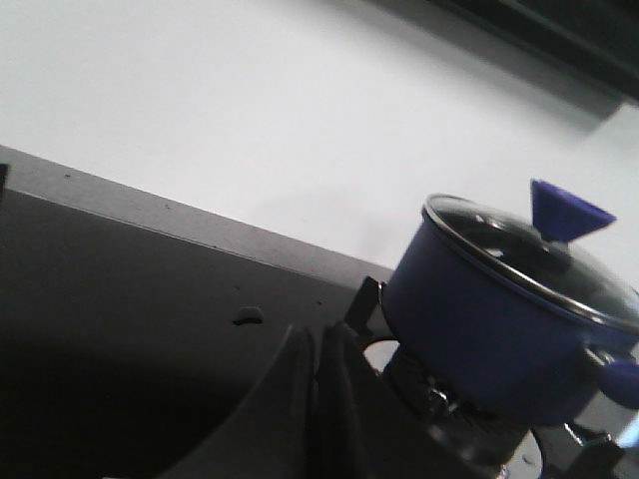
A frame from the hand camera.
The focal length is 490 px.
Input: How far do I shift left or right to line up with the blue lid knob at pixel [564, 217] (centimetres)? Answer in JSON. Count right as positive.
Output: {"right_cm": 16.1}
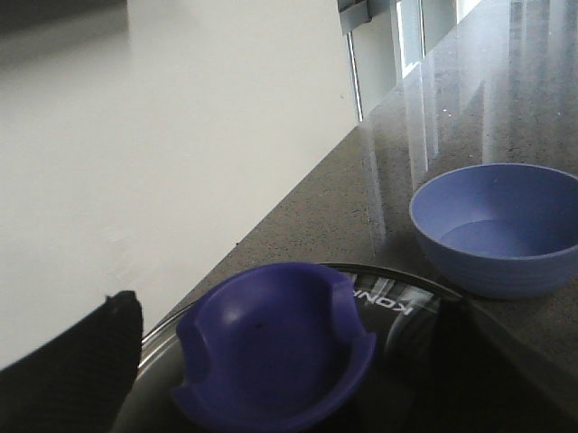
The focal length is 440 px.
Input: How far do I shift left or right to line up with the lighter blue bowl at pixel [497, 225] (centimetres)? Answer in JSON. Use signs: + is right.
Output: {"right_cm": 20.8}
